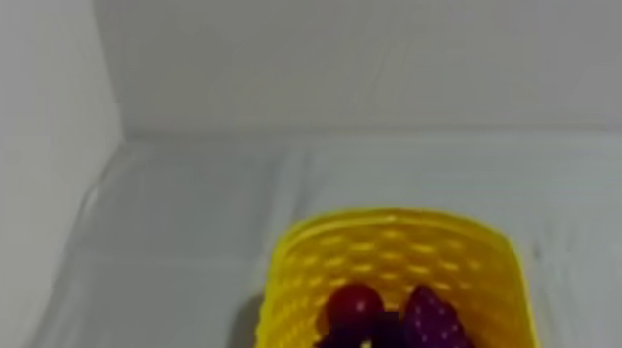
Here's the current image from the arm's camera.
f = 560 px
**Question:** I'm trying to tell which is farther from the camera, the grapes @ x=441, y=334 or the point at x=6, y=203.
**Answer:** point at x=6, y=203

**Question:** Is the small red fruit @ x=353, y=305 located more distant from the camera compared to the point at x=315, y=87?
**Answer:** No.

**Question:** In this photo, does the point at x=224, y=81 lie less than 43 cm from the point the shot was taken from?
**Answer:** No.

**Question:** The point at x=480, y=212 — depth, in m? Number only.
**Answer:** 0.588

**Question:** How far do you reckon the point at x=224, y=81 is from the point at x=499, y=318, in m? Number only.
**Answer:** 0.451

